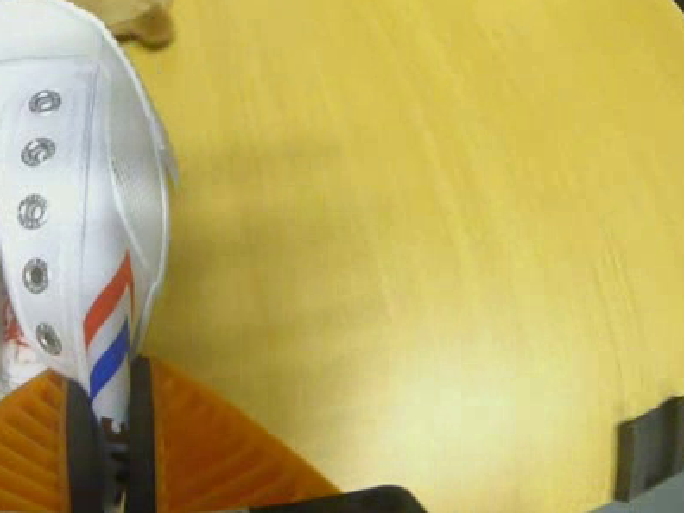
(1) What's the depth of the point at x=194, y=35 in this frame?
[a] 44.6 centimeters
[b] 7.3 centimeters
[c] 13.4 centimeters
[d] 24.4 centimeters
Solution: [a]
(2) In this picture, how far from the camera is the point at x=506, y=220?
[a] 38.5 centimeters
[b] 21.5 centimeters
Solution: [a]
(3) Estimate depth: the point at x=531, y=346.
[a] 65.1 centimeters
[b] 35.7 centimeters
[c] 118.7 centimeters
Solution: [b]
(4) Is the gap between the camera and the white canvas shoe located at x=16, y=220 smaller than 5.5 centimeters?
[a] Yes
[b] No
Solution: [b]
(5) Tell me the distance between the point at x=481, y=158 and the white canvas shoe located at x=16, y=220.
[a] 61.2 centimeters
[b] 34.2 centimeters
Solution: [b]
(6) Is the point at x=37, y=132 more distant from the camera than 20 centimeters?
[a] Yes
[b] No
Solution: [b]
